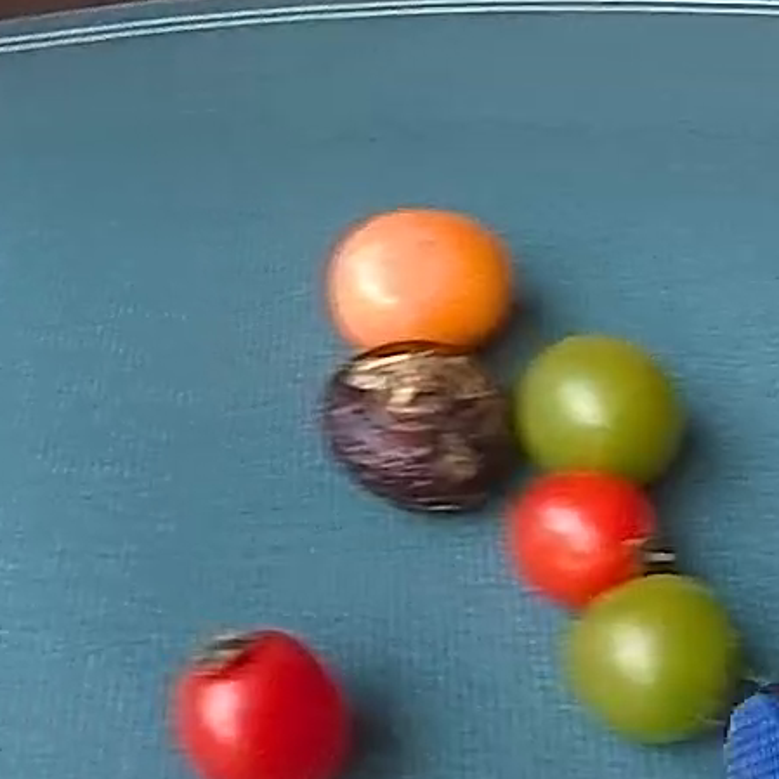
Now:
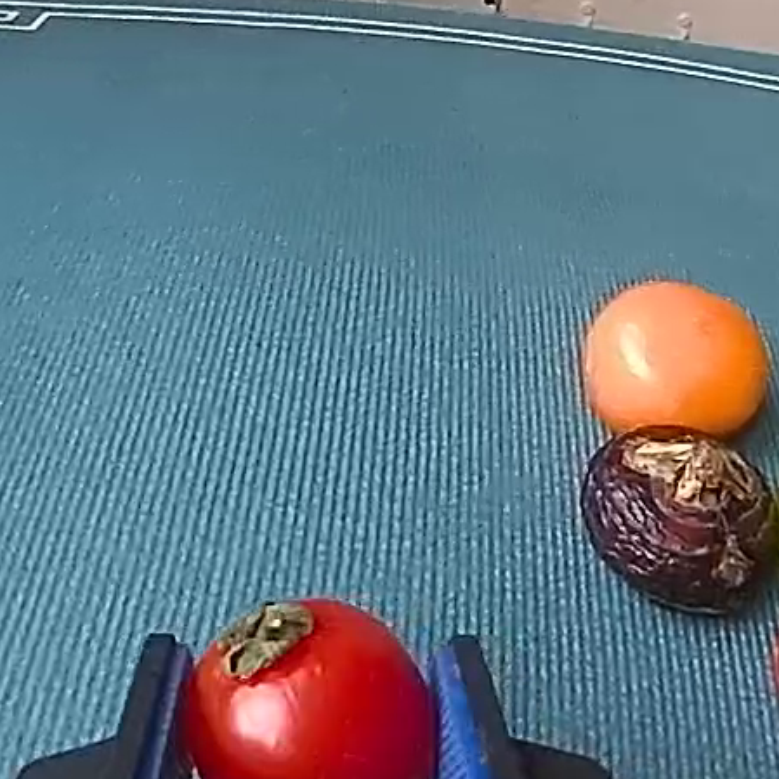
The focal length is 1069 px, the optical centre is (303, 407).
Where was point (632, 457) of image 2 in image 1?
[353, 375]
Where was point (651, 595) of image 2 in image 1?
[390, 499]
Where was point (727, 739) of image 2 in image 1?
[464, 626]
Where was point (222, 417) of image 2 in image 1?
[16, 395]
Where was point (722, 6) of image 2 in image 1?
out of view
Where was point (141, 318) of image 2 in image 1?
out of view
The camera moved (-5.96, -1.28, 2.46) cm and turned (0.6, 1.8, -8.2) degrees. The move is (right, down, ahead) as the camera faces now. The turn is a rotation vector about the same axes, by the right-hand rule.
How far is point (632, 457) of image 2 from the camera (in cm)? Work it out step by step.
Same point in image 1: (353, 375)
Lens distortion: too large to triangulate
Depth ≈ 20.3 cm
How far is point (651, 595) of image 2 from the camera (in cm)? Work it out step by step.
Same point in image 1: (390, 499)
Lens distortion: too large to triangulate
Depth ≈ 19.8 cm
